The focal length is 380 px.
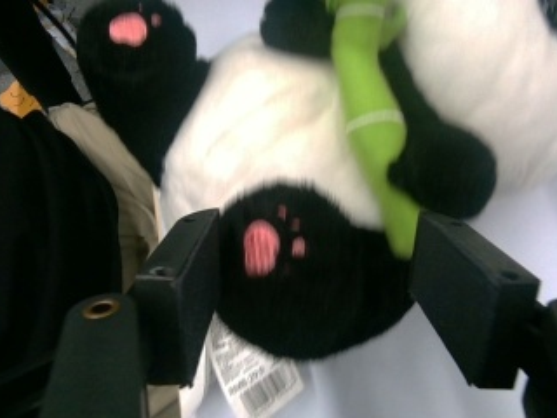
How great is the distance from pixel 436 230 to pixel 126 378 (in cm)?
6.9

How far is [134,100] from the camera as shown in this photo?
5.77 inches

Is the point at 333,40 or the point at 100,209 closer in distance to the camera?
the point at 333,40

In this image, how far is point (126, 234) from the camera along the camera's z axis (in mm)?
370

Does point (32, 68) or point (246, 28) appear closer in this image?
point (246, 28)

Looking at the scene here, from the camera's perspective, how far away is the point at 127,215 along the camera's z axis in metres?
0.380

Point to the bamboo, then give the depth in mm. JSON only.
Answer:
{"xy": [368, 112], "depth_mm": 125}

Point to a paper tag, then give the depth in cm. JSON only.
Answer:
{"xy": [255, 384], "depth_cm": 20.7}

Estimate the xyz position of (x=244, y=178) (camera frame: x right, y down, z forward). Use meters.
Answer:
(-0.012, -0.011, 0.136)

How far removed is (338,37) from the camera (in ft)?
0.439

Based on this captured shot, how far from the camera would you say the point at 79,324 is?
0.198 ft

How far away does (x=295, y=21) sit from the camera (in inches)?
5.66

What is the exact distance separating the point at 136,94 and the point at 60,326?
0.229 meters

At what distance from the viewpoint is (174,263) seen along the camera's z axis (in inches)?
2.87

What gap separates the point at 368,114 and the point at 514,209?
0.485 feet

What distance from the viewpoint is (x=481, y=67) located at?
135 mm

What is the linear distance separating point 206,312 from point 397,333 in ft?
0.498

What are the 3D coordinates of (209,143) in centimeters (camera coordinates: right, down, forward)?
(-2.6, -2.4, 14.2)

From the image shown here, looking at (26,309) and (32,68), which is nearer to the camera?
(26,309)
